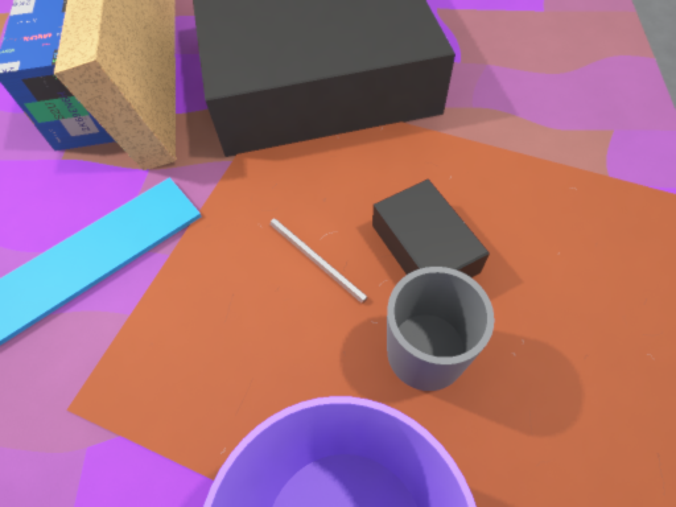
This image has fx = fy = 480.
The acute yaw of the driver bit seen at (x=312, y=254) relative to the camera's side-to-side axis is 44°.
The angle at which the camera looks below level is 60°.
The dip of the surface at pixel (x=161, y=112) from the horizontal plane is 80°.
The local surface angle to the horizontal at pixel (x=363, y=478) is 0°.
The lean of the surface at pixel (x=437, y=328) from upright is 90°.
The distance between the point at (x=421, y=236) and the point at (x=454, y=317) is 4.2 centimeters.
